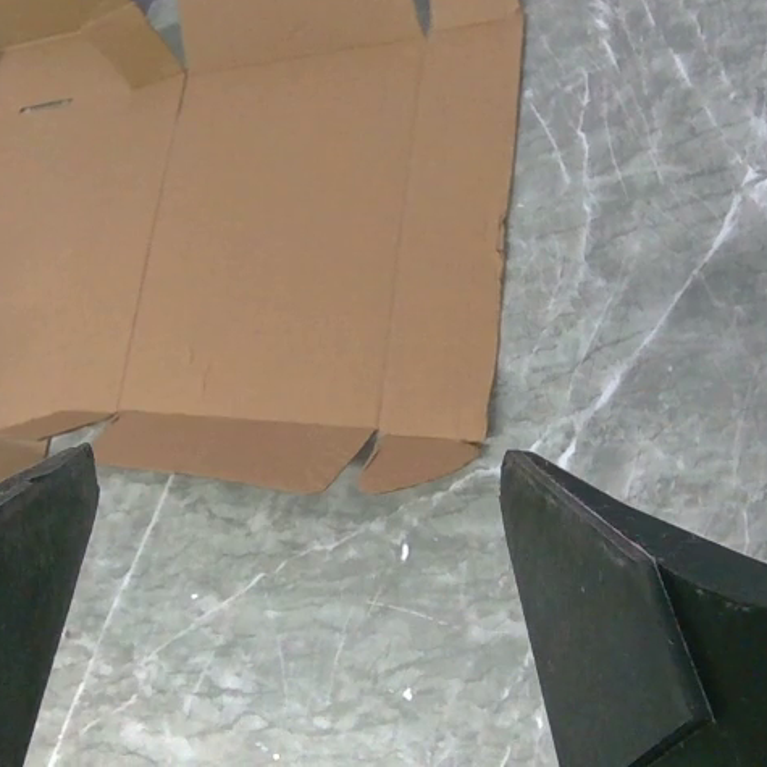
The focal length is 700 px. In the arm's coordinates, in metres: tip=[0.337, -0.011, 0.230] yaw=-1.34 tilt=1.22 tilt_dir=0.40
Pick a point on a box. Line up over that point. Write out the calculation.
Box: pixel (183, 254)
Spot straight below the gripper: (508, 543)
Offset right in the image: about -0.200 m
Offset up in the image: about 0.198 m
Image right, in the arm's axes = (cos(yaw), sin(yaw)) = (cos(-1.34), sin(-1.34)) = (0.229, -0.973)
Image up, in the arm's axes = (-sin(yaw), cos(yaw)) = (0.973, 0.229)
Move = offset right * image right + offset up * image up = -0.200 * (0.229, -0.973) + 0.198 * (0.973, 0.229) = (0.147, 0.240) m
Target = tip + move = (0.337, -0.011) + (0.147, 0.240) = (0.484, 0.229) m
Distance to move = sqrt(0.147^2 + 0.240^2) = 0.281 m
Lined up to begin with (within 0.02 m)? 0.281 >= 0.02, so no
